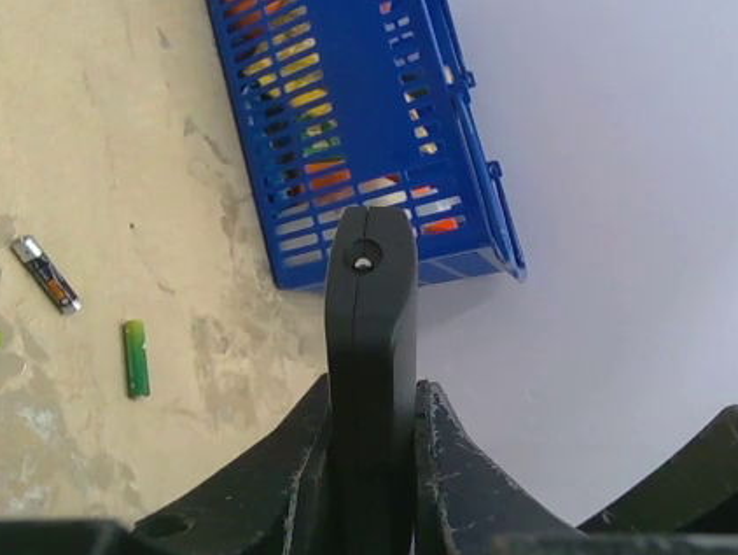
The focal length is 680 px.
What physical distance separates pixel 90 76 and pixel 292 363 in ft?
0.928

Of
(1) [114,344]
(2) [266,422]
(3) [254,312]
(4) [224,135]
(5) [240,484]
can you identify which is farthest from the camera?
(4) [224,135]

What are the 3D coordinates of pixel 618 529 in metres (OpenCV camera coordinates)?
(0.068, 0.069, 0.181)

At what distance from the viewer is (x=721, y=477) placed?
16.1cm

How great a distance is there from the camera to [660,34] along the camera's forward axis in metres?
0.801

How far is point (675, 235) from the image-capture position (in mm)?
766

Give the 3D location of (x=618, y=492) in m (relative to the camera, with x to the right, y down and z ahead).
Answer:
(0.283, 0.245, 0.753)

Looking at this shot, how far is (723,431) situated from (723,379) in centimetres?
64.8

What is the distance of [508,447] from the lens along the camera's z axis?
79.9 cm

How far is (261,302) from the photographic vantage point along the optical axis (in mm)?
576

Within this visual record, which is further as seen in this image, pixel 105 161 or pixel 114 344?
pixel 105 161

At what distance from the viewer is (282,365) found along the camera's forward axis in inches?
22.91

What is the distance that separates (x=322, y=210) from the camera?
59.9cm

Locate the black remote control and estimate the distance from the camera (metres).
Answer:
(373,312), 0.095 metres

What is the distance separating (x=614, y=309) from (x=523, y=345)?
11.5 cm

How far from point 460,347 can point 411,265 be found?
74.3 cm

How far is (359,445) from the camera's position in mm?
104

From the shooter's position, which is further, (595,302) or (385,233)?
(595,302)
